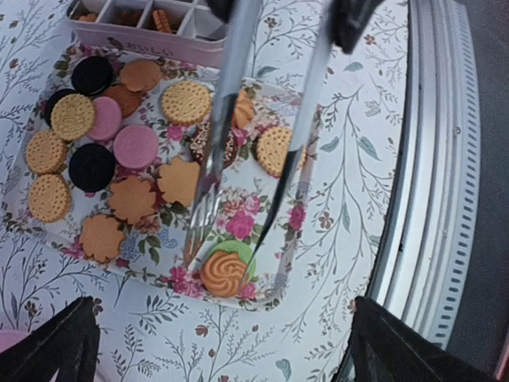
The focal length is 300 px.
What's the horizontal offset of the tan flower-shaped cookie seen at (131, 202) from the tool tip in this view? 8.1 centimeters to the left
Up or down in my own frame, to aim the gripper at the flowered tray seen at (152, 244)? Down
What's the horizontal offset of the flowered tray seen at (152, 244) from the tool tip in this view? 6.5 centimeters to the left
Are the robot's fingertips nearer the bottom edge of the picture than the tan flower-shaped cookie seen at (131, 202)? Yes
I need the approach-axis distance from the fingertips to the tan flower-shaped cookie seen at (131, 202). Approx. 15.6 centimeters
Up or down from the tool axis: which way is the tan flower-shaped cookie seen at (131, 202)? Down
